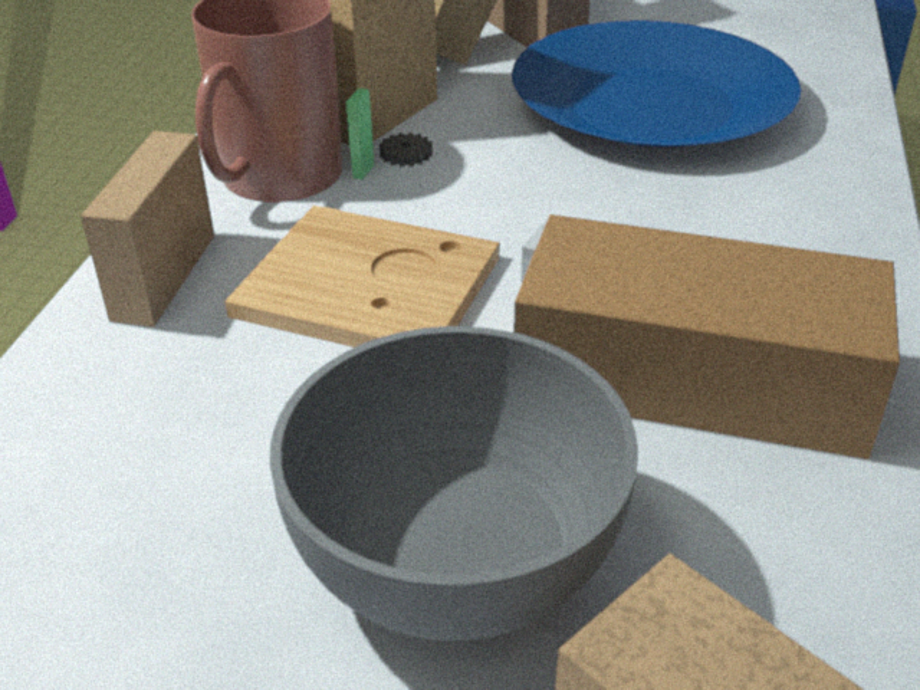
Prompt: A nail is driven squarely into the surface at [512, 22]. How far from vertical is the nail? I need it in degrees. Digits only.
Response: 90

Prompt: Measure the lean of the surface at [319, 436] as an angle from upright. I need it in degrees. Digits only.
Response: 14

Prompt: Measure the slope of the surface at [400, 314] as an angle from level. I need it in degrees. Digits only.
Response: 0

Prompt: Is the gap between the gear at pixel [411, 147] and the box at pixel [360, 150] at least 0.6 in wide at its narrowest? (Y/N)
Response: N

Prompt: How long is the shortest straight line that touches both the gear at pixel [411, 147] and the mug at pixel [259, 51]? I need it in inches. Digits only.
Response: 1.1

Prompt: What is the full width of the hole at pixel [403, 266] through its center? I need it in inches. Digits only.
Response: 1.5

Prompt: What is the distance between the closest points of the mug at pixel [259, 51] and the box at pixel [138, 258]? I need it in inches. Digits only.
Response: 0.3

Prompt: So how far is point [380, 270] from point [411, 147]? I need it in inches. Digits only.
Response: 6.1

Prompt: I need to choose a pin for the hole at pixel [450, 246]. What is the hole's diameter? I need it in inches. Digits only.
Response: 0.5

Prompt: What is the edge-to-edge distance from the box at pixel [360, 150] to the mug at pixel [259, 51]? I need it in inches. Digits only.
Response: 0.3

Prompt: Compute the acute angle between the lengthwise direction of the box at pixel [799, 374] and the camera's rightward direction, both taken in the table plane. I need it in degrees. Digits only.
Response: 16

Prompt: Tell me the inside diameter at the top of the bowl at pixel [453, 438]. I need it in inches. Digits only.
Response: 5.5

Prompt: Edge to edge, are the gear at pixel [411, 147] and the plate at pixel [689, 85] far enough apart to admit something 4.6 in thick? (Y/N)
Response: N

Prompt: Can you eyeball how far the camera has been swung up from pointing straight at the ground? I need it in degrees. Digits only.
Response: 51

